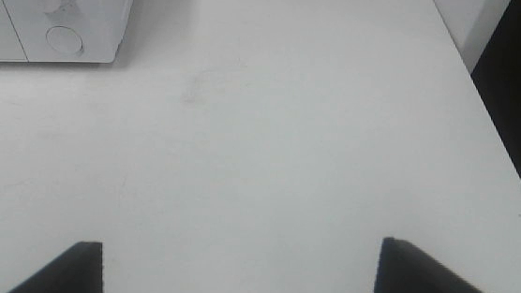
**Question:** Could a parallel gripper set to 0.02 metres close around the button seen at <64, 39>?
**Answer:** No.

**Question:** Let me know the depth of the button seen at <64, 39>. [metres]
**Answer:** 0.49

